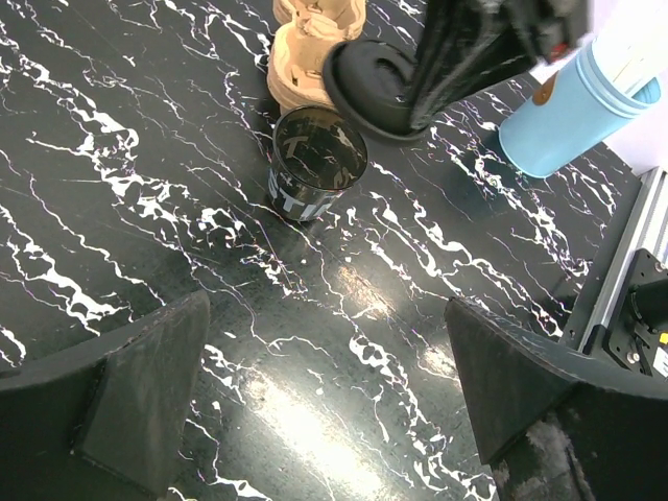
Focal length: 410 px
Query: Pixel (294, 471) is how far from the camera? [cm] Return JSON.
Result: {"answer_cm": 33.9}
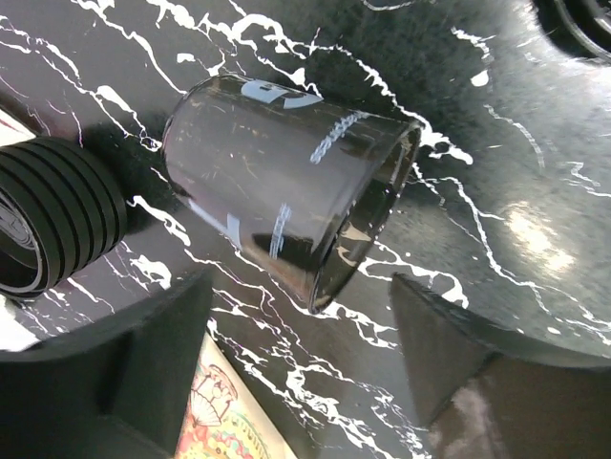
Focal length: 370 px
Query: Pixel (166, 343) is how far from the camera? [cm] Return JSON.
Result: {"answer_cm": 10.0}
